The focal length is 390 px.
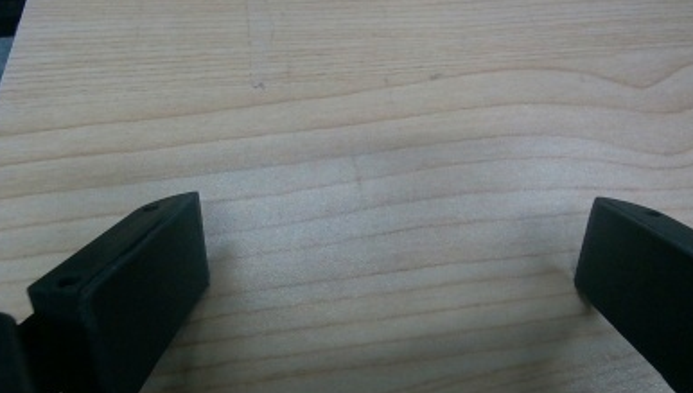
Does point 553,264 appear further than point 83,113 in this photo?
No

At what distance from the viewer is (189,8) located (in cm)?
14.1

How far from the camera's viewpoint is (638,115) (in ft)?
0.39

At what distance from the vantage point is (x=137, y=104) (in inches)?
4.86

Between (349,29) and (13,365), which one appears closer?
(13,365)

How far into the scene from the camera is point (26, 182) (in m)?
0.11

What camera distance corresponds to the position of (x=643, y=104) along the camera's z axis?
0.395 ft

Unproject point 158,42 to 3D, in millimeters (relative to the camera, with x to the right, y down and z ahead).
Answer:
(-64, -53, 134)

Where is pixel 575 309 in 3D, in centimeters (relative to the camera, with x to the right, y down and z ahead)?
(5.7, 2.8, 9.5)

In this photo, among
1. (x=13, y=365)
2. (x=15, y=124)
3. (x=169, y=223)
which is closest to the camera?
(x=13, y=365)

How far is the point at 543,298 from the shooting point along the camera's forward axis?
9.6 cm

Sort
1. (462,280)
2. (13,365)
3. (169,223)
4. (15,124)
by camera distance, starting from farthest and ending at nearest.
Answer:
(15,124)
(462,280)
(169,223)
(13,365)

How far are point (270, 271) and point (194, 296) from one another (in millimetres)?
22

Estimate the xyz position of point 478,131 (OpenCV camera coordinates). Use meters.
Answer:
(0.040, -0.020, 0.117)

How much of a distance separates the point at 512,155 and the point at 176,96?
105mm

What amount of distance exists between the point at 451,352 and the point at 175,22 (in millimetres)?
138

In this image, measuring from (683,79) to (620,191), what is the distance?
2.03 inches

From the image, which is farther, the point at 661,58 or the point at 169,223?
the point at 661,58

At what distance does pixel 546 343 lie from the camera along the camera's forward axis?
0.09m

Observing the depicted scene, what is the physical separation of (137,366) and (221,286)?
0.03m

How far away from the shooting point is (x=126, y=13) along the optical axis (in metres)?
0.14

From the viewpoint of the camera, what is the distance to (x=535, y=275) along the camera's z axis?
0.10 meters

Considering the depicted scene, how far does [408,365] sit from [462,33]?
10.9 cm
